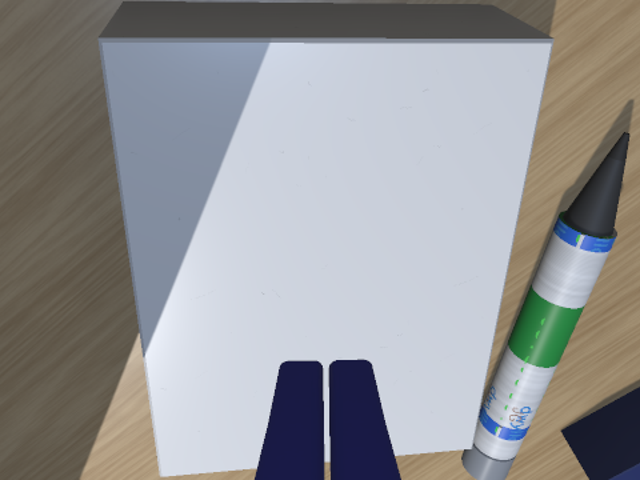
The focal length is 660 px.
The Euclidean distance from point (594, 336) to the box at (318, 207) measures 6 in.
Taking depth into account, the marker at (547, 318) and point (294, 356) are 4 in apart.
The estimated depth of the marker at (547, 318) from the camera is 9 in.
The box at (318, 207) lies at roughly 6 in from the camera.
